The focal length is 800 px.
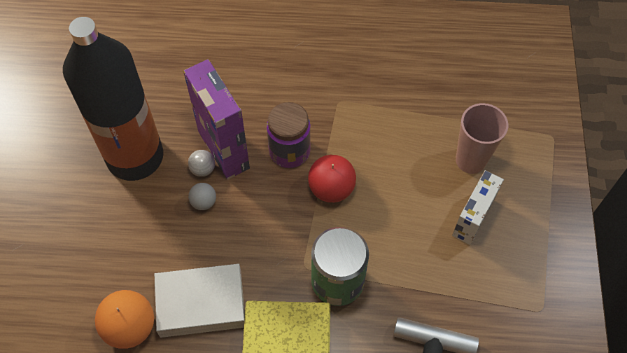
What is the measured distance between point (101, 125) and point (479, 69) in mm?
603

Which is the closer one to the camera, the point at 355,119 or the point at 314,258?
the point at 314,258

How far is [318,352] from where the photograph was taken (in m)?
1.043

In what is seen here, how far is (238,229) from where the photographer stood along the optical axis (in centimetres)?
115.5

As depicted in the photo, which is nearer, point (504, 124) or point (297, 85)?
point (504, 124)

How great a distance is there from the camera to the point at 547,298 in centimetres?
110.9

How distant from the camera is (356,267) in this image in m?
1.011

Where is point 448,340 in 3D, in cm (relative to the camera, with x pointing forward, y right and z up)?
(105.5, 17.8, -21.7)

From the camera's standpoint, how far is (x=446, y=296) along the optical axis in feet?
3.639

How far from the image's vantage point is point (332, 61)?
1290 millimetres

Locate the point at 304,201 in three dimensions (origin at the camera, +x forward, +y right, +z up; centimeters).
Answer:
(117.6, -1.4, -3.7)

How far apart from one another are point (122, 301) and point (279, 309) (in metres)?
0.205

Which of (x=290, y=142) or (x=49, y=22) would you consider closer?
(x=290, y=142)

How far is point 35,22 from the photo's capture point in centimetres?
132.5

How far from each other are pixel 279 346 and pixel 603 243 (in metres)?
1.213

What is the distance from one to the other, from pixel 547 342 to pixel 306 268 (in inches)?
13.53

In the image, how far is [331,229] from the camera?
103.6 centimetres
